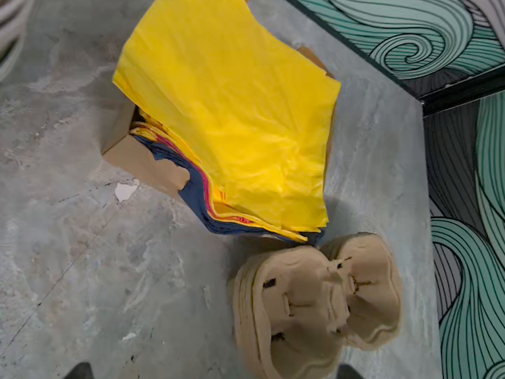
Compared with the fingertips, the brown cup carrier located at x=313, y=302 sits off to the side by 10.0 cm to the right.
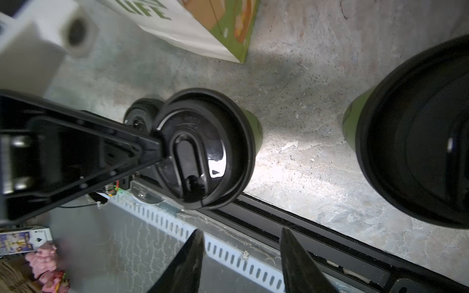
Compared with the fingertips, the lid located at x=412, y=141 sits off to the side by 8.4 cm to the right.
